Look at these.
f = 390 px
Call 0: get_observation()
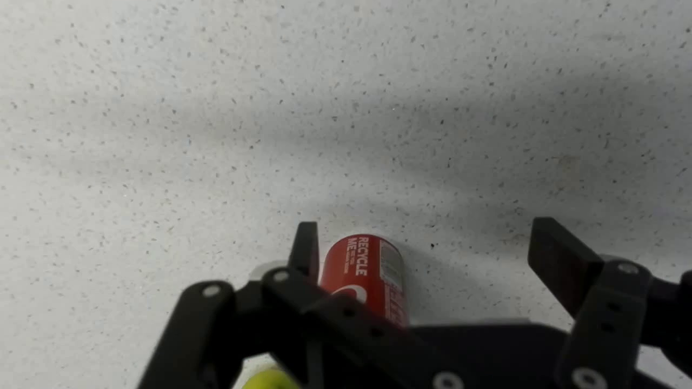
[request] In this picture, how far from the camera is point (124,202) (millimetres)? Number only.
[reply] 277
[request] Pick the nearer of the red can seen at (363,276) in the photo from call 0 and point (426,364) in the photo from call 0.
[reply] point (426,364) in the photo from call 0
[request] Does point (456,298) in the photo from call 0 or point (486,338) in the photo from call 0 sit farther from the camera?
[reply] point (456,298) in the photo from call 0
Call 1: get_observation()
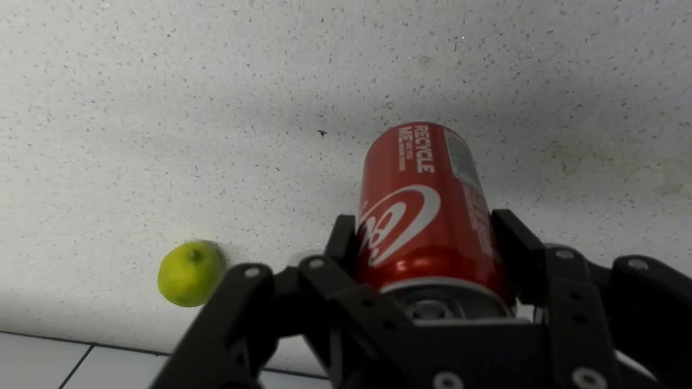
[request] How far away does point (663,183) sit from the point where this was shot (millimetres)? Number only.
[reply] 332
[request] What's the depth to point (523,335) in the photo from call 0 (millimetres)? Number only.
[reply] 88
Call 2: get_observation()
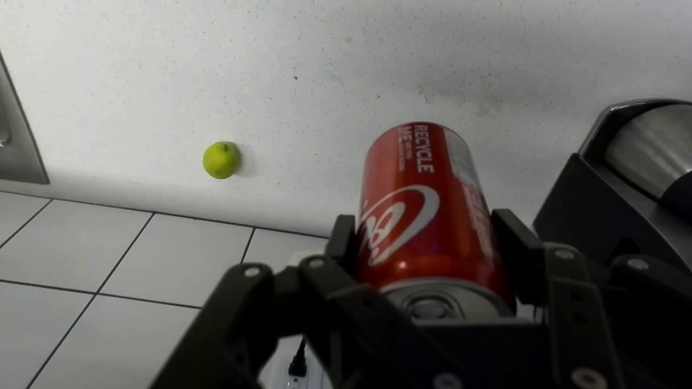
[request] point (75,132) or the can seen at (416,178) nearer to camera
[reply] can seen at (416,178)
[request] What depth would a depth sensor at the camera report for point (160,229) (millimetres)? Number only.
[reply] 758
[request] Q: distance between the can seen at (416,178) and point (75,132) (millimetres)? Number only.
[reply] 742
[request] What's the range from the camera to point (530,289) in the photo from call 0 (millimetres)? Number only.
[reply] 288
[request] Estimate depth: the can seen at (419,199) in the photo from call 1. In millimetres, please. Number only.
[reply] 145
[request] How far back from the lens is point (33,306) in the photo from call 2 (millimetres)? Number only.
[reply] 599
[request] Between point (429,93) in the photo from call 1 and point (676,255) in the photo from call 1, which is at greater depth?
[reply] point (676,255) in the photo from call 1
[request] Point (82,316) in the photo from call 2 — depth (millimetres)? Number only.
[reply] 597
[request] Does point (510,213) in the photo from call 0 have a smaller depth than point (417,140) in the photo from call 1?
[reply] no
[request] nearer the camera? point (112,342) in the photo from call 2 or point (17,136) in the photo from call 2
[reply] point (112,342) in the photo from call 2
